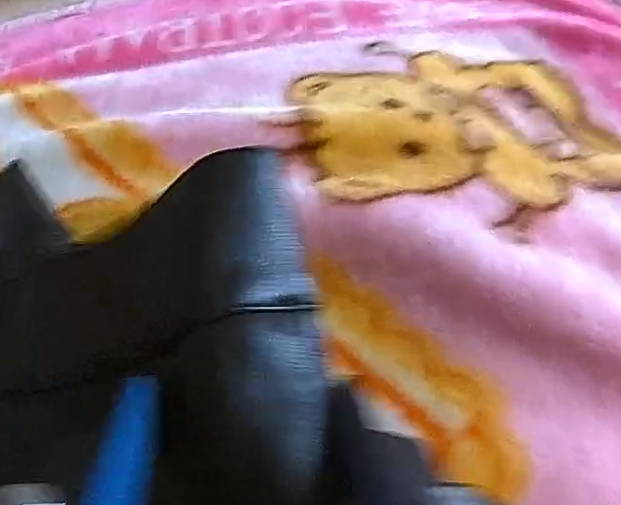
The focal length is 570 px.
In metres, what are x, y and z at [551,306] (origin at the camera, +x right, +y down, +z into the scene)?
(0.093, 0.020, 0.204)

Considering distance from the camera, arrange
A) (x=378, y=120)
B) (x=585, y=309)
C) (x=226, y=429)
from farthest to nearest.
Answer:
(x=378, y=120)
(x=585, y=309)
(x=226, y=429)

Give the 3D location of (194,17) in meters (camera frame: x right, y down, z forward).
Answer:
(-0.094, -0.198, 0.442)

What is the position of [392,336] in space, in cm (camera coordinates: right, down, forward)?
(3.1, 3.1, 20.8)

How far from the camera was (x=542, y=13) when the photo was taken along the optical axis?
428mm

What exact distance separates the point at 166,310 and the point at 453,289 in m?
0.123

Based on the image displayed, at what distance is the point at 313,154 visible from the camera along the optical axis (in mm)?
288

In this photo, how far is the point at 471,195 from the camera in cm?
25.5

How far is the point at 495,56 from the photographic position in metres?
0.378

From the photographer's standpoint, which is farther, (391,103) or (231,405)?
(391,103)

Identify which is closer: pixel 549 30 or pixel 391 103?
pixel 391 103

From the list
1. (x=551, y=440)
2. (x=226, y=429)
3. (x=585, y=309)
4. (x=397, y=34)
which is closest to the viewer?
(x=226, y=429)

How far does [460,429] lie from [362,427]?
0.305ft

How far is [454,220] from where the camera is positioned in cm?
23.9

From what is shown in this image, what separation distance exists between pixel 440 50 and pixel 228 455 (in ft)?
1.148

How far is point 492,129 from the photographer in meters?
0.304

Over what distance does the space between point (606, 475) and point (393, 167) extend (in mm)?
174

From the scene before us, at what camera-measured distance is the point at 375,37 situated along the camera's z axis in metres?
0.401

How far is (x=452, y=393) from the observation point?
7.41 inches

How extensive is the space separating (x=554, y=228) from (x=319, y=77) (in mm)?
186

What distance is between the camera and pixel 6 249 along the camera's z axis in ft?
0.689

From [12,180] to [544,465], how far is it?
0.249 meters

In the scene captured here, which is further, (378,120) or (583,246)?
(378,120)
